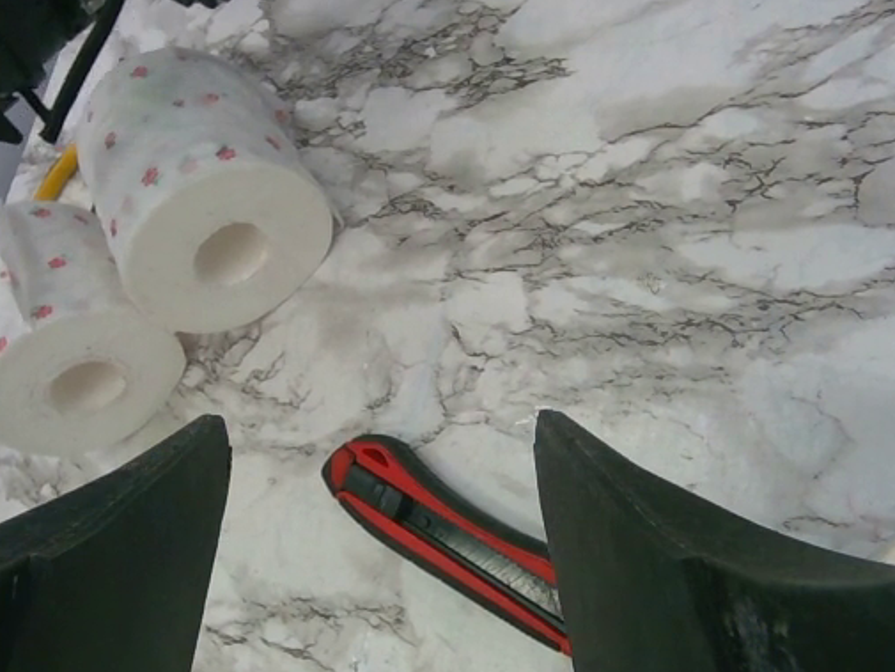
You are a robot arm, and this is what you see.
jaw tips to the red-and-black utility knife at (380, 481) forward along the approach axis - 0.069 meters
